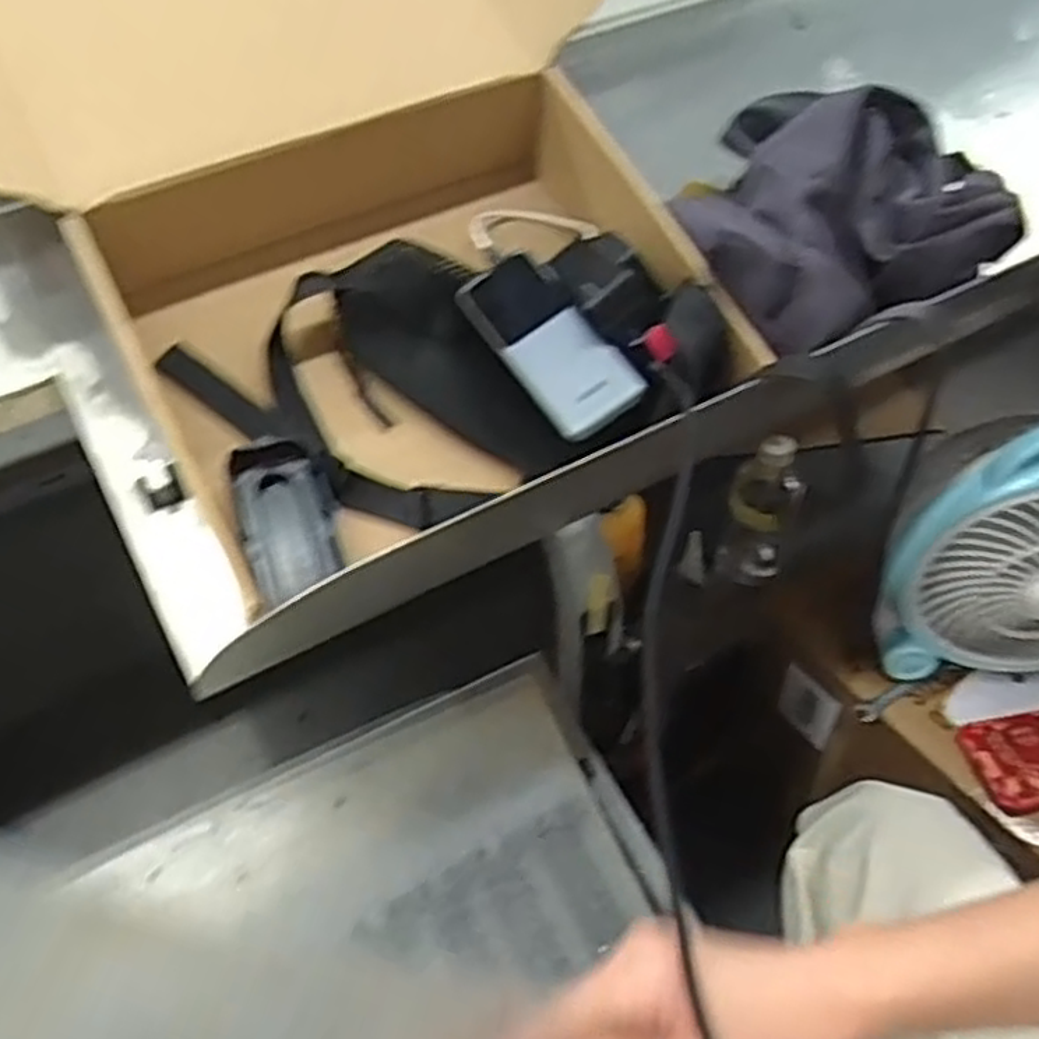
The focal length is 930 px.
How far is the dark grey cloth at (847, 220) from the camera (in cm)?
58.2
